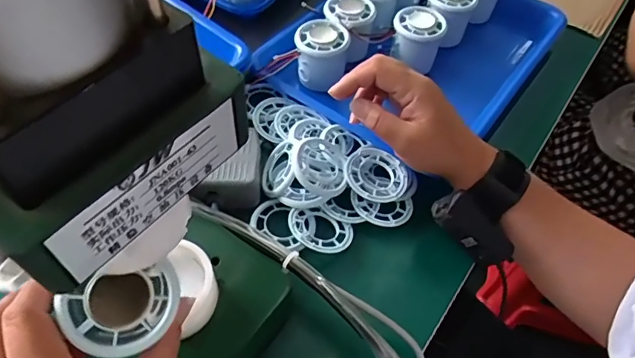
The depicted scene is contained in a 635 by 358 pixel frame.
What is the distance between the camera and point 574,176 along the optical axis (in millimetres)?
786

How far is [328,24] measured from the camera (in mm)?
493

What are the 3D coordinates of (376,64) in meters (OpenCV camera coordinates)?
(0.047, -0.090, 0.370)

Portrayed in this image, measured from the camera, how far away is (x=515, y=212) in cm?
38.8

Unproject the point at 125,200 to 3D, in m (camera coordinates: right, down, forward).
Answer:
(-0.063, 0.007, 0.153)

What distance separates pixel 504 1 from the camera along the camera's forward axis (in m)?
0.593

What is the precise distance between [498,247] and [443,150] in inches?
3.59

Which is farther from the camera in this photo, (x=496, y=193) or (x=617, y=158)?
(x=617, y=158)

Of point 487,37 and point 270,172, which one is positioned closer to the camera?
point 270,172

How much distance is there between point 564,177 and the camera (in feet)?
2.648

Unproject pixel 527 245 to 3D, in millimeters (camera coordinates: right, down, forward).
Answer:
(174, 55, 387)

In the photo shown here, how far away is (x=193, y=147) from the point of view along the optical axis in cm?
16.7

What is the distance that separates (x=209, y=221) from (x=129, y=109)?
22.1cm

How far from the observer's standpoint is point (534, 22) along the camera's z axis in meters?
0.611

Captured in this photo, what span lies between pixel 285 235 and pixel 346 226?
0.179 ft

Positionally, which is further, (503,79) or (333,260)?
(503,79)

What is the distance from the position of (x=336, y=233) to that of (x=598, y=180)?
0.565 meters

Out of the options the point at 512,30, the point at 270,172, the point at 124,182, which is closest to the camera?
the point at 124,182

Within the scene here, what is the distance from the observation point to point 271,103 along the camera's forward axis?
1.591ft

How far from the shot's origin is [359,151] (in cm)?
43.2

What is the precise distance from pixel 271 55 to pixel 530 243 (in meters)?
0.331

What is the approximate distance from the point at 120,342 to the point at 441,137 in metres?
0.269

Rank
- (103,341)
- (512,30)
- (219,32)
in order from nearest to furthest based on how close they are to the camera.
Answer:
(103,341), (219,32), (512,30)
